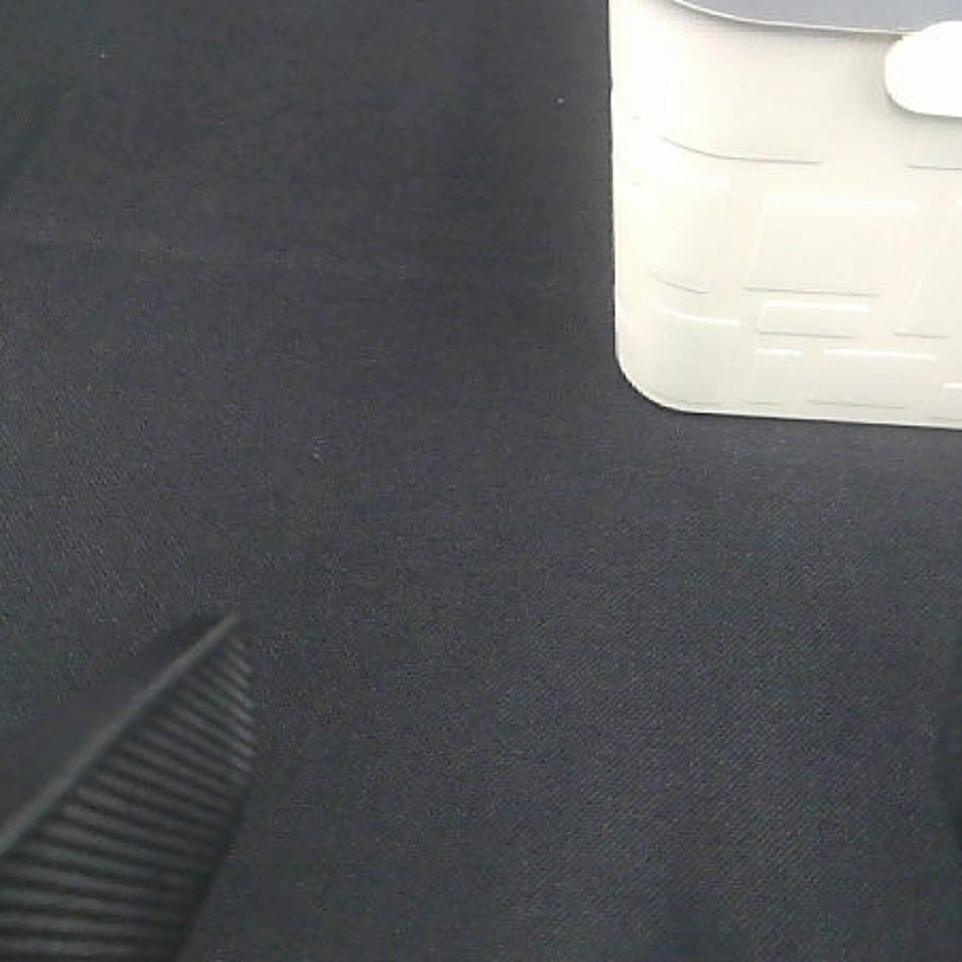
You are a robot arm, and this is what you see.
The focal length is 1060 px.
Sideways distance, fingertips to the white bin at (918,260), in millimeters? The lateral offset of the white bin at (918,260) from the gripper fingertips is 106 millimeters to the right.
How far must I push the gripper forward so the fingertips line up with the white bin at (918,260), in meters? Along where the gripper points, the separation between its tips and the white bin at (918,260) is 0.231 meters.
